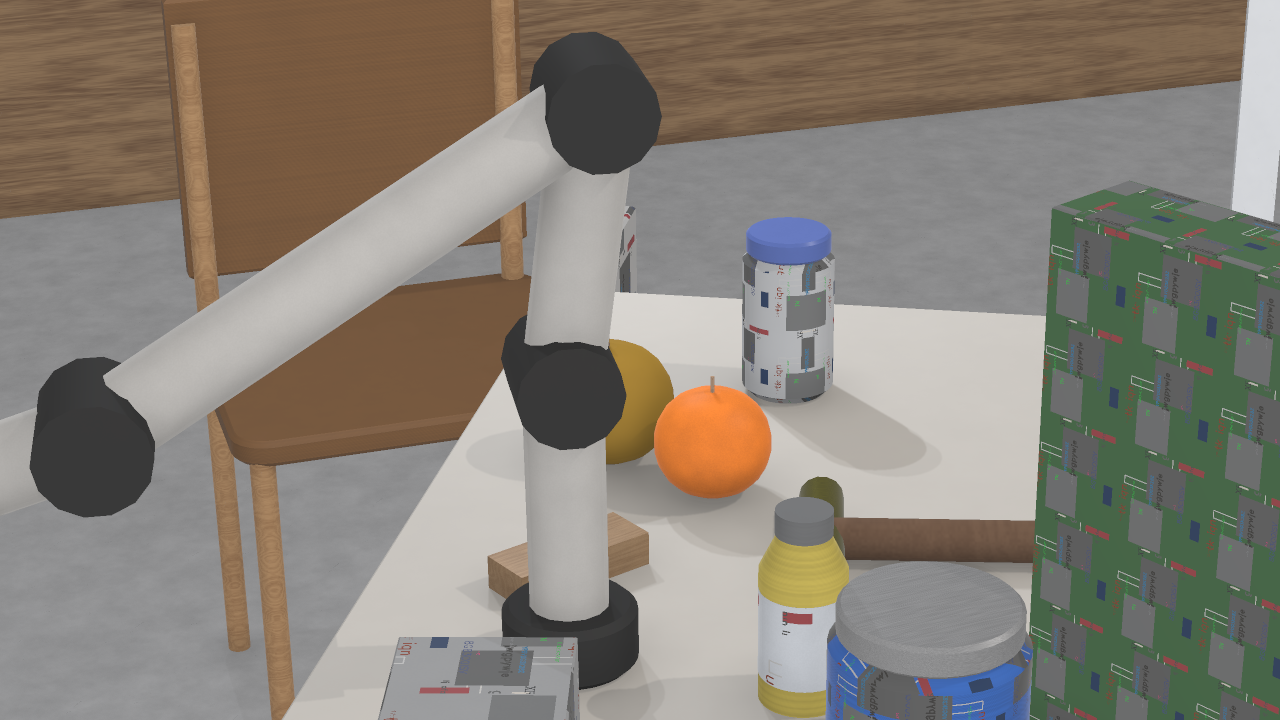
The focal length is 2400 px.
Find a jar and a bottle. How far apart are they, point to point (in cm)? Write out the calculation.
Jar: pixel (788, 310), depth ~ 157.2 cm
Bottle: pixel (798, 607), depth ~ 121.0 cm
Difference in the image plane ~ 15.8 cm
Depth difference = 157.2 - 121.0 = 36.2 cm
Distance = sqrt(difference in the image plane**2 + depth difference**2) = sqrt(15.8**2 + 36.2**2) = 39.5 cm
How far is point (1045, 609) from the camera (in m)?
1.175
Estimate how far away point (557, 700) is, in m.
0.879
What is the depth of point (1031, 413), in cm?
158.3
